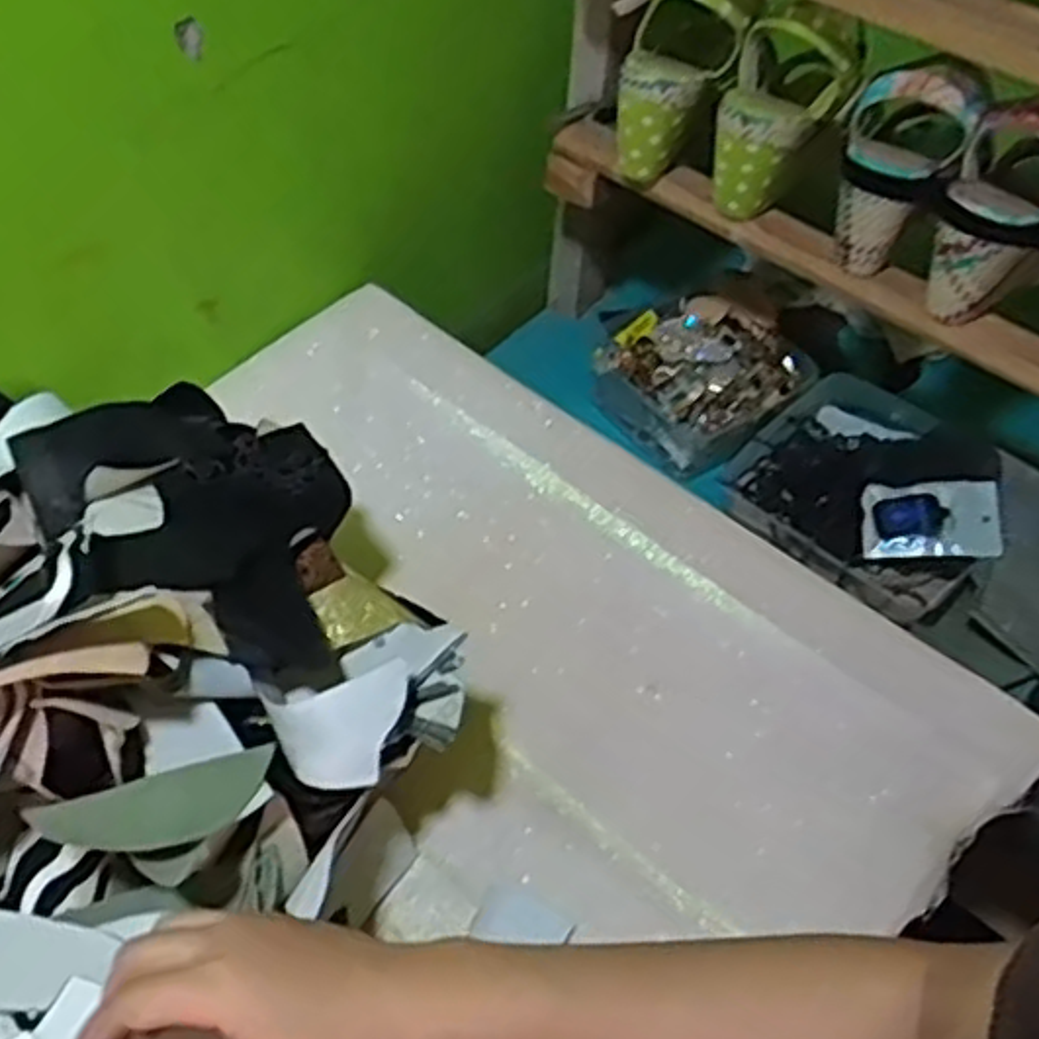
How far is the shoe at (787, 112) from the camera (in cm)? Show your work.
Edges: (823, 7), (736, 222)
Physical size across the view ≈ 16.4 cm
Size in pixels = √((823 - 736)² + (222 - 7)²) = 232 px
Focal length ≈ 1090 px
Depth = focal length × physical size / size in pixels = 1090 × 16.4 / 232 = 77.1 cm
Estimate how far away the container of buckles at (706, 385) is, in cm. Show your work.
Edges: (633, 437), (755, 315)
Physical size across the view ≈ 15.8 cm
Size in pixels = √((755 - 633)² + (437 - 315)²) = 173 px
Depth = focal length × physical size / size in pixels = 1090 × 15.8 / 173 = 99.5 cm
